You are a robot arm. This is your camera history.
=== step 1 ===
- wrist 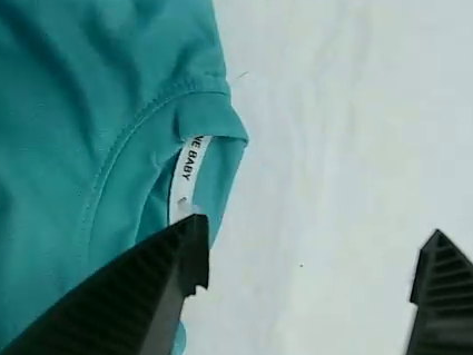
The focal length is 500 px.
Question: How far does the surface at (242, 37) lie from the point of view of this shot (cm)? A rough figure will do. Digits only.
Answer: 20

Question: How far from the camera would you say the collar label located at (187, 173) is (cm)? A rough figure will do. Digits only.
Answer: 21

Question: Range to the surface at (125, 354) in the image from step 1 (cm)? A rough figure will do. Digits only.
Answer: 9

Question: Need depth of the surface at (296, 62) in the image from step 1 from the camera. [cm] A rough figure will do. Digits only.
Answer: 21

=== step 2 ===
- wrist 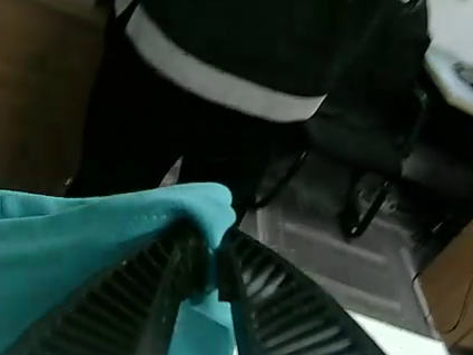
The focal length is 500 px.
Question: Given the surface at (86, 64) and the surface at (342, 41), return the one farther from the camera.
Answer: surface at (86, 64)

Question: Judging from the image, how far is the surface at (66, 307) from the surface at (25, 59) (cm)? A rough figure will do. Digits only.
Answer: 121

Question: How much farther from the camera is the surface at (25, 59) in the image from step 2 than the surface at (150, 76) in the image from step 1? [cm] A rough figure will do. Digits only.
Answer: 97

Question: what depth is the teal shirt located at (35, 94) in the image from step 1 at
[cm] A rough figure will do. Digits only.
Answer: 20

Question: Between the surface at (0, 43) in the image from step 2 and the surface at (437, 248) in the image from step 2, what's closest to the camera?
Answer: surface at (0, 43) in the image from step 2

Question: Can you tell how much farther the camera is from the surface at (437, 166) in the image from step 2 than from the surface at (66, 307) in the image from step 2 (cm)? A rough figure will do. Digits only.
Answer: 201

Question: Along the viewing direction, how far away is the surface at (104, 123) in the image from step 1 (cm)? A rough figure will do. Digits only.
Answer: 20

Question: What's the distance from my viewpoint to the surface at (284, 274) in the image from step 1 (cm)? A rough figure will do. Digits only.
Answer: 22

